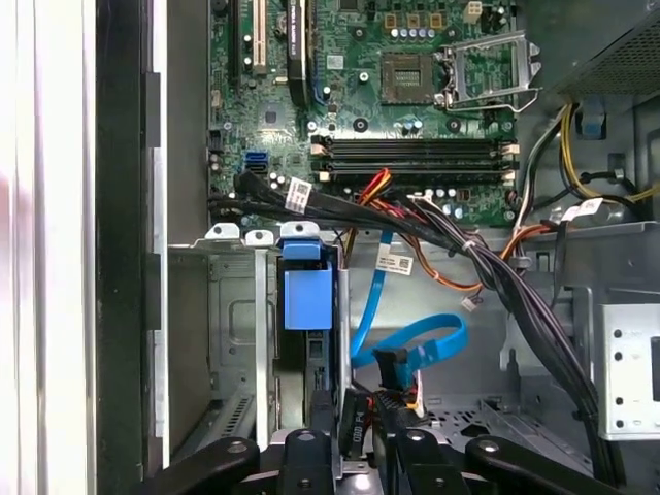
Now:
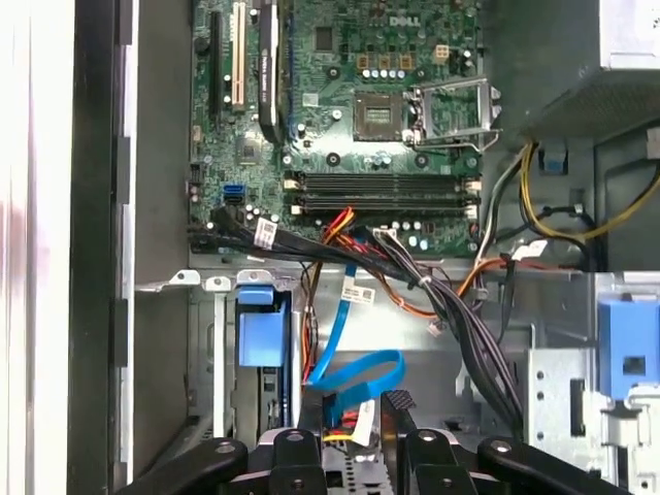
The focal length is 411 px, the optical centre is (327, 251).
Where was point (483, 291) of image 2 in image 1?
[525, 259]
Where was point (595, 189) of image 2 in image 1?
[635, 153]
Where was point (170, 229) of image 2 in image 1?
[192, 195]
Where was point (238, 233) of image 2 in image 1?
[267, 197]
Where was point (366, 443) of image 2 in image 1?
[421, 416]
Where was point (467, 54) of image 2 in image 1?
[501, 10]
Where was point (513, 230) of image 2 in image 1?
[550, 198]
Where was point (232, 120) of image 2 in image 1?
[253, 84]
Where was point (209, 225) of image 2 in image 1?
[231, 195]
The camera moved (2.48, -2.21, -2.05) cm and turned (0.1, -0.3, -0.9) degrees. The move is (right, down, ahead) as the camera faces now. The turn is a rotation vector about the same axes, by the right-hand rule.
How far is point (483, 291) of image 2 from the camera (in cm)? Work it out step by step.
Match in image 1: (525, 259)
Lens distortion: small
Without the rotation = (525, 259) rotated by (-0.1, 0.3, 0.9) degrees = (528, 263)
Shift in x = 528 - 483 = 45 px
Pixels from centre = 528 - 327 = 201 px
Depth = (focal length * move right - pixels from centre * move ahead) / shift = (411 * 2.48 - 201 * (-2.05)) / 45 = (1019.28 - (-412.05)) / 45 = 1431.33 / 45 = 31.8 cm
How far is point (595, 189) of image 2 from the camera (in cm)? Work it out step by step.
Match in image 1: (635, 153)
Lens distortion: small
Without the rotation = (635, 153) rotated by (-0.1, 0.3, 0.9) degrees = (640, 158)
Shift in x = 640 - 595 = 45 px
Pixels from centre = 640 - 327 = 313 px
Depth = (focal length * move right - pixels from centre * move ahead) / shift = (411 * 2.48 - 313 * (-2.05)) / 45 = (1019.28 - (-641.65)) / 45 = 1660.93 / 45 = 36.9 cm
